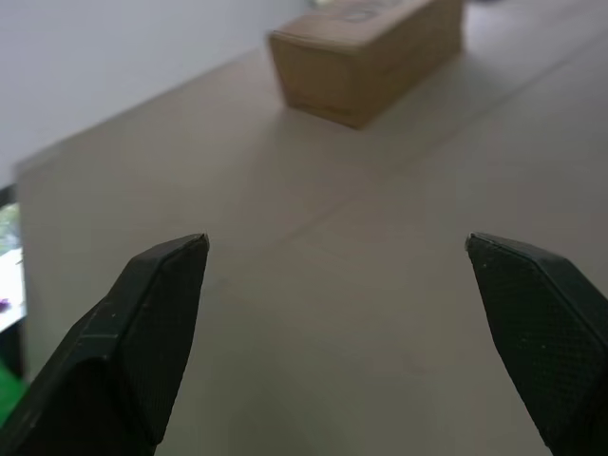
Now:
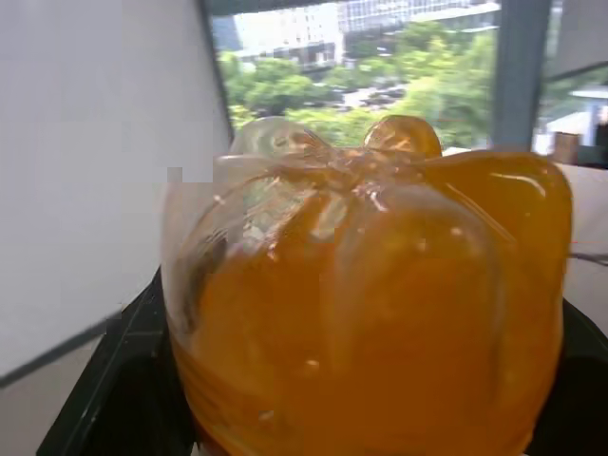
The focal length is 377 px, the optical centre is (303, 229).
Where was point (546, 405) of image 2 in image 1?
out of view
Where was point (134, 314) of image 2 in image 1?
on the gripper
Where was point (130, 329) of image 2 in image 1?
on the gripper
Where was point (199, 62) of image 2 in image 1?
out of view
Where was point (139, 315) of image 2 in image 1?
on the gripper
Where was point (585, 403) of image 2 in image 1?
out of view
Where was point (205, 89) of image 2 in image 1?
out of view
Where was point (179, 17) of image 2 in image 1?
out of view
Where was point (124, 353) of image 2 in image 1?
on the gripper
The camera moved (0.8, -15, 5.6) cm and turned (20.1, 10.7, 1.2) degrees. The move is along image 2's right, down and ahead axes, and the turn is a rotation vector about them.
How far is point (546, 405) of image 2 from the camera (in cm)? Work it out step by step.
In image 1: out of view, so can't triangulate
Estimated depth ≈ 6.2 cm
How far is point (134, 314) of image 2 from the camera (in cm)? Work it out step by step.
In image 1: it moves with the camera, so can't triangulate
Estimated depth ≈ 6.6 cm
